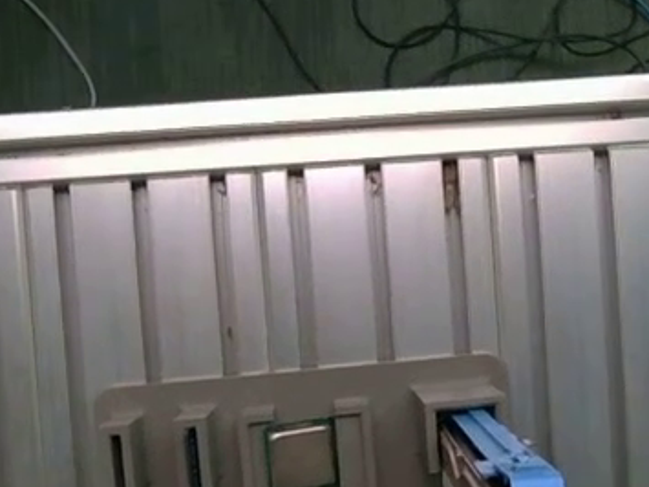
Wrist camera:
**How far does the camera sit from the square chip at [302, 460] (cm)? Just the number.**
35.3

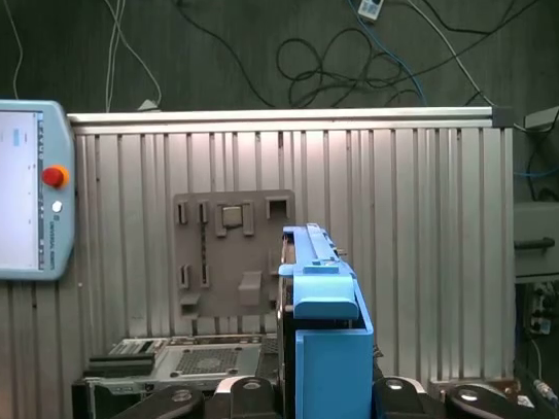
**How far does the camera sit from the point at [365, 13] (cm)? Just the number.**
151.5

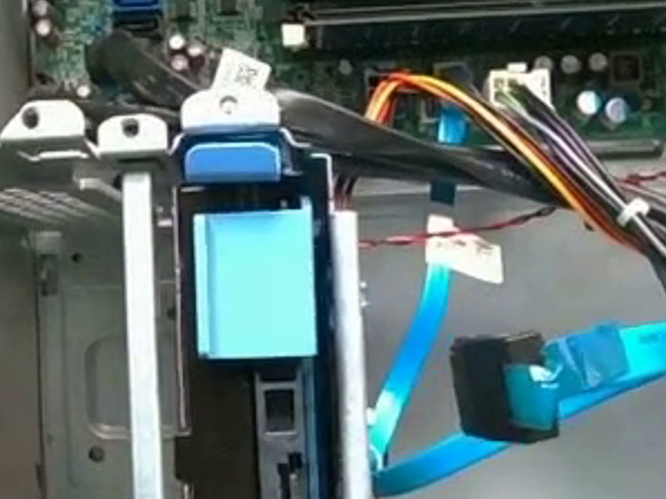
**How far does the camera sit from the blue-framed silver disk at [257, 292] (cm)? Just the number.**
15.7

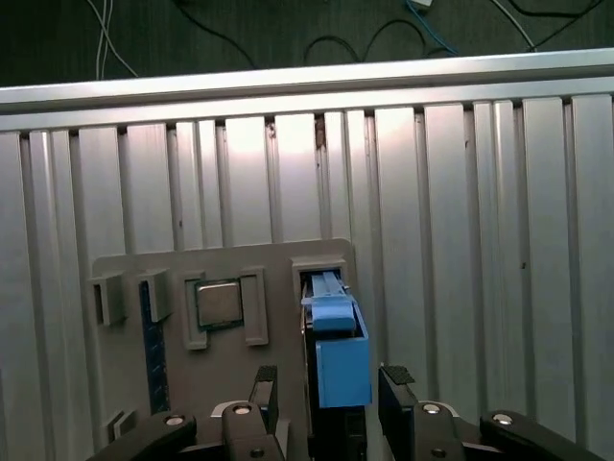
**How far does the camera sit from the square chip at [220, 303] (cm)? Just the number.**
29.1

